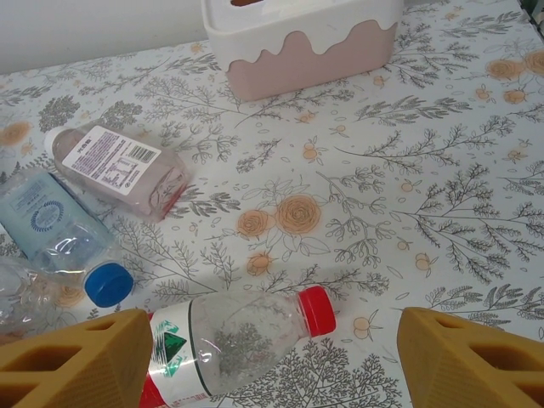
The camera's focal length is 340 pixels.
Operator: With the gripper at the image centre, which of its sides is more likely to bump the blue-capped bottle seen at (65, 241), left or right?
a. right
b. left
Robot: b
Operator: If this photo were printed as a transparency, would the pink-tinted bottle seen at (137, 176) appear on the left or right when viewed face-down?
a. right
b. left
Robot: a
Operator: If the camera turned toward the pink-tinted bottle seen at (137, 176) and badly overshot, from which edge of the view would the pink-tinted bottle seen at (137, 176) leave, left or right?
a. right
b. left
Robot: a
